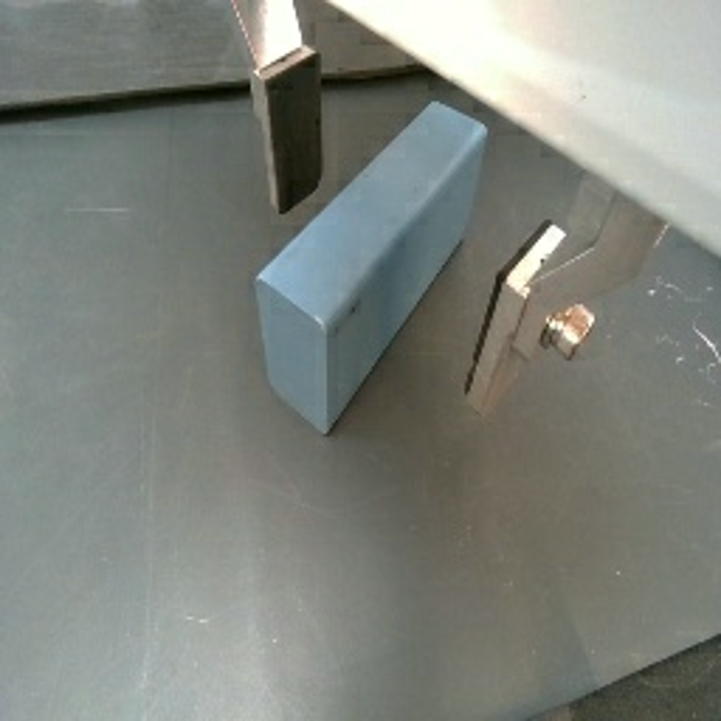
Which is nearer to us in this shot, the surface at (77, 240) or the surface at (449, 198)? surface at (449, 198)
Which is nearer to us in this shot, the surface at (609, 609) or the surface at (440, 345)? surface at (609, 609)
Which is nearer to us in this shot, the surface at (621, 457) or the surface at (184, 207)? surface at (621, 457)
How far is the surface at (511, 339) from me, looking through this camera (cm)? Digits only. 11.2
